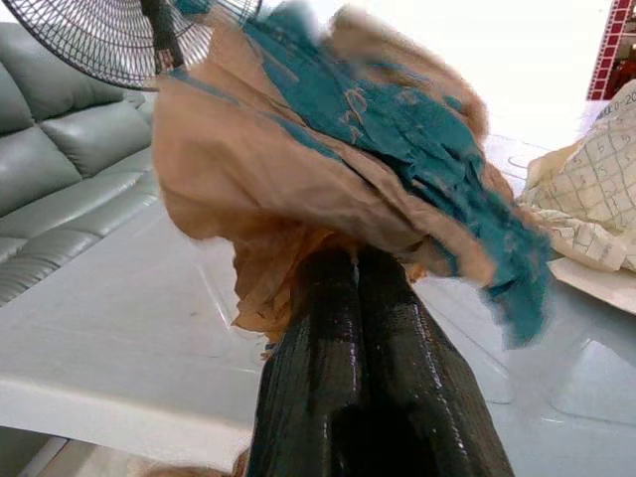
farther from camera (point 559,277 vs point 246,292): point 559,277
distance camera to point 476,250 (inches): 3.3
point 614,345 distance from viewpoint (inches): 8.0
